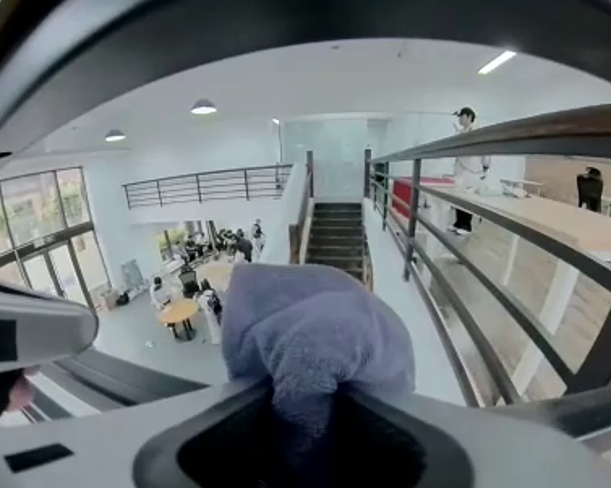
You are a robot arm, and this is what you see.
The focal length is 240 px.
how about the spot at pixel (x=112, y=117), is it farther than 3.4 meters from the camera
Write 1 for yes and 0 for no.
1
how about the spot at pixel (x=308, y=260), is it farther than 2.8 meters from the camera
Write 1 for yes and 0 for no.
1
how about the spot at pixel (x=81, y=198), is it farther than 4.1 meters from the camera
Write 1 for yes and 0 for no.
1
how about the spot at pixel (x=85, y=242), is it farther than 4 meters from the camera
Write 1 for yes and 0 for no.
1
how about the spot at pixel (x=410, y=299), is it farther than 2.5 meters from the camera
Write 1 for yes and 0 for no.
0
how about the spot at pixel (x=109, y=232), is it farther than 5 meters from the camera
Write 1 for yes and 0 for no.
1
